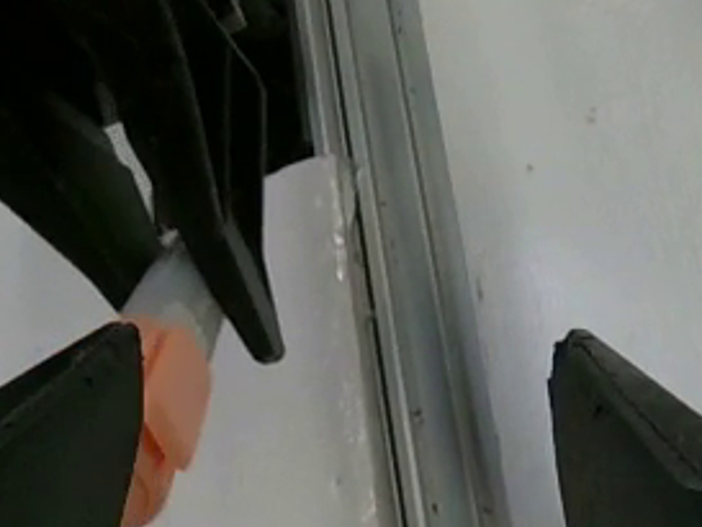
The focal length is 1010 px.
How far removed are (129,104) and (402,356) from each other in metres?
0.331

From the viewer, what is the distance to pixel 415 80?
1.865ft

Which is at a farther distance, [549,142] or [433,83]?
[433,83]

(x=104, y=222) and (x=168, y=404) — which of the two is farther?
(x=104, y=222)

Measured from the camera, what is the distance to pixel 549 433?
46.8cm

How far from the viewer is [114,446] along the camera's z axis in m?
0.138

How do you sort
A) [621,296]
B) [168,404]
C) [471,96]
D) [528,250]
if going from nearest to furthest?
[168,404] < [621,296] < [528,250] < [471,96]

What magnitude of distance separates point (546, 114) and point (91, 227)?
1.087 feet

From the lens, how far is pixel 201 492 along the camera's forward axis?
57.9 centimetres

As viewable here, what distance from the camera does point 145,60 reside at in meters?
0.210

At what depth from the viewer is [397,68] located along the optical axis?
57.9cm

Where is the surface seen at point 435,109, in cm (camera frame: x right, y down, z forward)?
(4.7, -8.5, 55.4)

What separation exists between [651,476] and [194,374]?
113 mm

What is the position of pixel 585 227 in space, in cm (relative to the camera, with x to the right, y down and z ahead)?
(11.3, -1.8, 48.3)

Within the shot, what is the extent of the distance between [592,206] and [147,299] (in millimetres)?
319

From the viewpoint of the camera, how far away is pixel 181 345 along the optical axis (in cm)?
19.1

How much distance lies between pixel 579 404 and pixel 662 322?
339 millimetres

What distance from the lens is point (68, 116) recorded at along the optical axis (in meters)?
0.222

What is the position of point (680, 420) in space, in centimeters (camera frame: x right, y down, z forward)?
(3.4, 1.6, 10.5)

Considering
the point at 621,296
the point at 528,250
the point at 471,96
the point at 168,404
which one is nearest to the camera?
the point at 168,404

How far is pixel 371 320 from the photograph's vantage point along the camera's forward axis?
0.546 meters

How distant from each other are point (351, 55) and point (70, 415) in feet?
1.660

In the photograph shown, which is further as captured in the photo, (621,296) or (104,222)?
(621,296)
